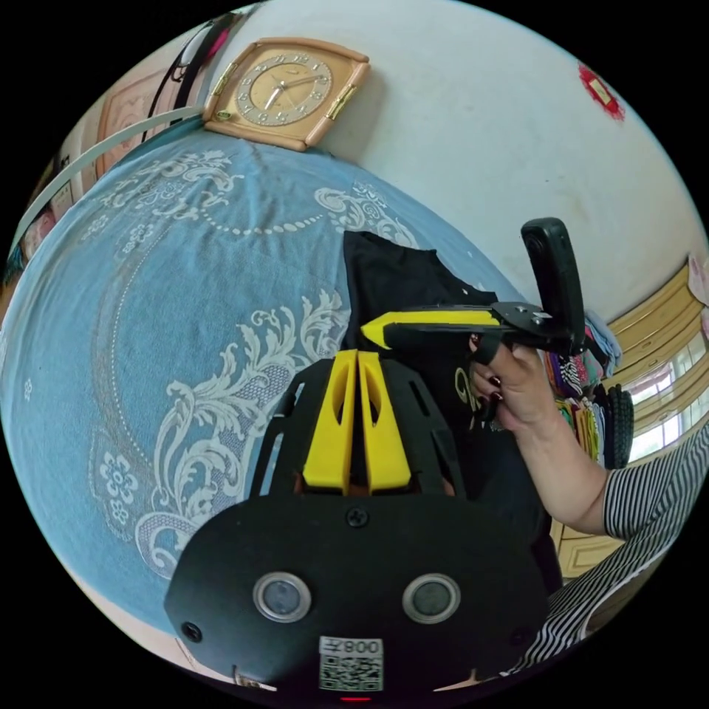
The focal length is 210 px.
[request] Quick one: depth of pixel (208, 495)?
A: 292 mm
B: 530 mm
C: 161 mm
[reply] C
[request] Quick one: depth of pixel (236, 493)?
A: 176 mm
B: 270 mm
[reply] A
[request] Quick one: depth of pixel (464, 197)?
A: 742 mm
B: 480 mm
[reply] A
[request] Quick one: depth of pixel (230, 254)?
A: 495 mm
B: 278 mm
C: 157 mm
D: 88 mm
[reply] B
